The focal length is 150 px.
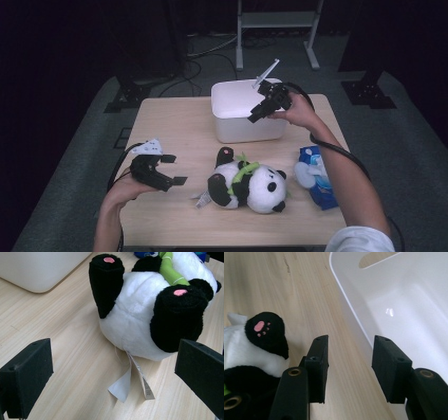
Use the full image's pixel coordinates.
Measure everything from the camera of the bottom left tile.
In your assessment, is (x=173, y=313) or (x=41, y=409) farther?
(x=41, y=409)

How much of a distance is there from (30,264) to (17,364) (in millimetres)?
223

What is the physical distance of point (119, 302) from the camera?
0.197m

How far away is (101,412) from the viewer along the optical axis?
0.198 m

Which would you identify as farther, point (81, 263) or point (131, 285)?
point (81, 263)

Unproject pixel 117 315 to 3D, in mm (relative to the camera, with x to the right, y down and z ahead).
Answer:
(7, -26, 200)

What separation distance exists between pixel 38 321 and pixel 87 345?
0.313 ft

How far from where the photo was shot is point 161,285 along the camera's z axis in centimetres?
19.1

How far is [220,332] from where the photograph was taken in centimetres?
32.2

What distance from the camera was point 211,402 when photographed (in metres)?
0.070

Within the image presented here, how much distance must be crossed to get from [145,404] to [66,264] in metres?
0.285

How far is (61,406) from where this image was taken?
0.627 ft

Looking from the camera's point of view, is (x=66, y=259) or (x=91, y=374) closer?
(x=91, y=374)

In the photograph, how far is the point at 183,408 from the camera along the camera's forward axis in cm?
22.2

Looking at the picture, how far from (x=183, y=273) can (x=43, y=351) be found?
0.220 metres

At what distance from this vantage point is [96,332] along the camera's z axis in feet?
0.864

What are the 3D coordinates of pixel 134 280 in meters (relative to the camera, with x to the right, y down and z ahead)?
(0.028, -0.072, 0.200)
